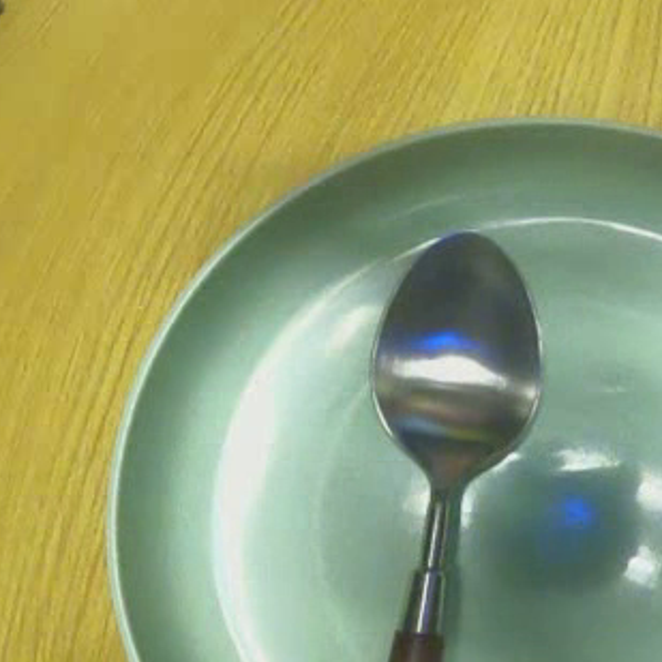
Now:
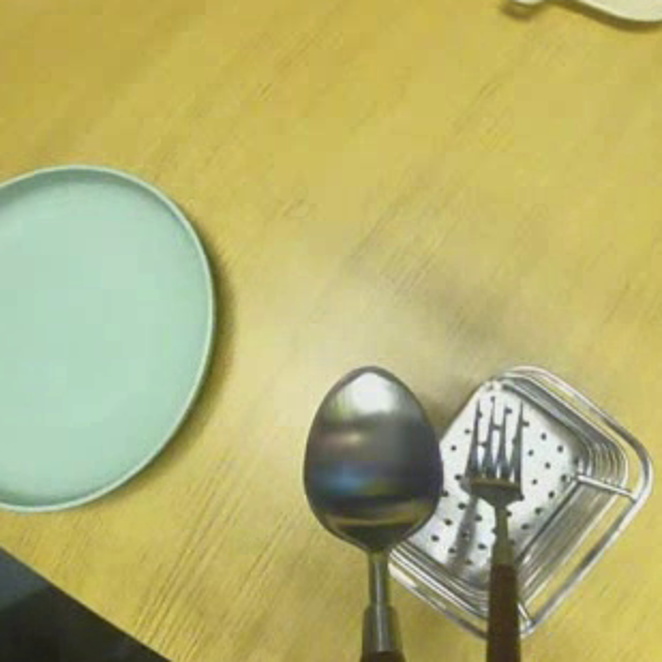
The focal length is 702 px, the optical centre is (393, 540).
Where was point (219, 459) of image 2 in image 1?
out of view
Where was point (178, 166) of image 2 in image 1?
out of view
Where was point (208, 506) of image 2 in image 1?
out of view
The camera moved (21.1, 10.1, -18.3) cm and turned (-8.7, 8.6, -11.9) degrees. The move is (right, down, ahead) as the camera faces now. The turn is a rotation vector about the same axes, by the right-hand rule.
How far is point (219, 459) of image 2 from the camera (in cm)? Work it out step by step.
In image 1: out of view, so can't triangulate
Estimated depth: about 35.4 cm
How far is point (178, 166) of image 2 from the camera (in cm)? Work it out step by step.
In image 1: out of view, so can't triangulate
Estimated depth: about 33.2 cm
